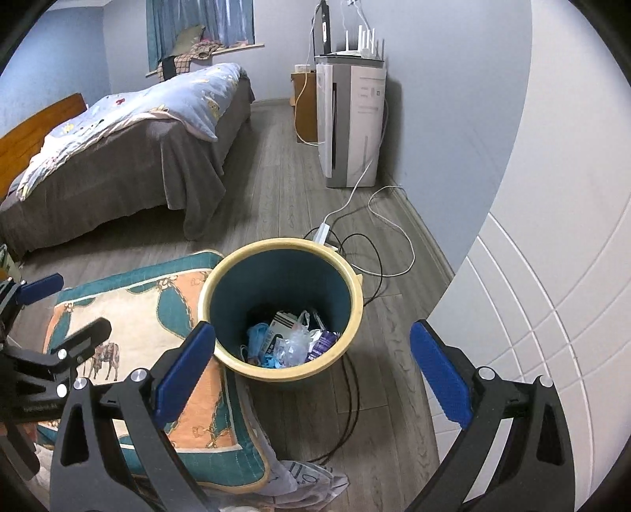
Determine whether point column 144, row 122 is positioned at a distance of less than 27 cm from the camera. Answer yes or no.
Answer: No.
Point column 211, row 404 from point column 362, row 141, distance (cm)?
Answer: That's roughly 101.6 cm.
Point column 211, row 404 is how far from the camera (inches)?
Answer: 10.5 in.
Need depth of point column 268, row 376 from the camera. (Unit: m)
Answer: That's 0.276 m.
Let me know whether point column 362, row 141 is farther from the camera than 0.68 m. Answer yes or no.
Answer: Yes.
